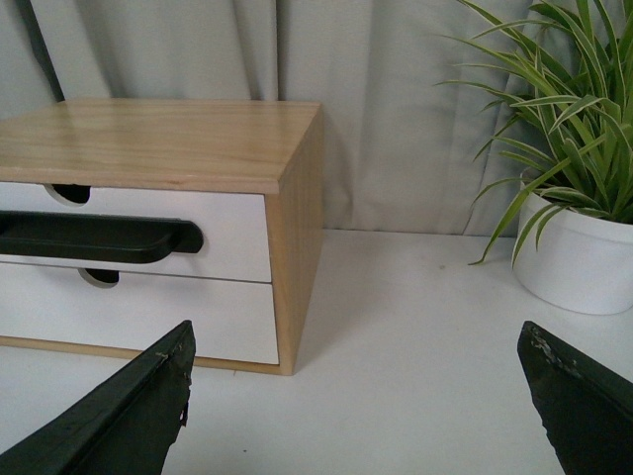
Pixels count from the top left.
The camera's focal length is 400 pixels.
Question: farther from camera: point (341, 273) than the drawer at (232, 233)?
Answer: Yes.

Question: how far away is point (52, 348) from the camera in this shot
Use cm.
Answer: 41.3 centimetres.

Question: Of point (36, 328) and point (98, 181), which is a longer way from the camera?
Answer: Point (36, 328).

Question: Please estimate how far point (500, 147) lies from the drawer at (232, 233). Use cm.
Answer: 39.2 centimetres.

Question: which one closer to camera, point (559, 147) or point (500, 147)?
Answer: Point (559, 147).

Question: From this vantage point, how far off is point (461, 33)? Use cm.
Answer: 46.3 centimetres.

